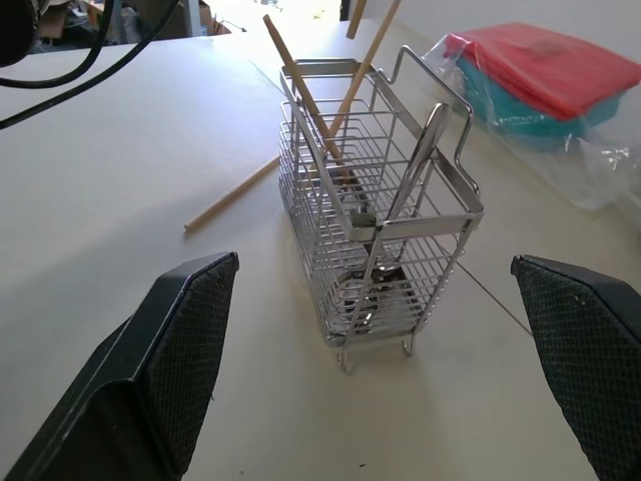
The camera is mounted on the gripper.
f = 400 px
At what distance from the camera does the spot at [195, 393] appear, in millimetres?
73 mm
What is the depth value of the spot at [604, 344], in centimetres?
6.7 cm
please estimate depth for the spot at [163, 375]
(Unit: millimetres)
61 mm
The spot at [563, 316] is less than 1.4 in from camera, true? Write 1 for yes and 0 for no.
0
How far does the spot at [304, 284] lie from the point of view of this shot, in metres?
0.349 m
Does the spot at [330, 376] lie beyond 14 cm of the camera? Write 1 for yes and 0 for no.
1
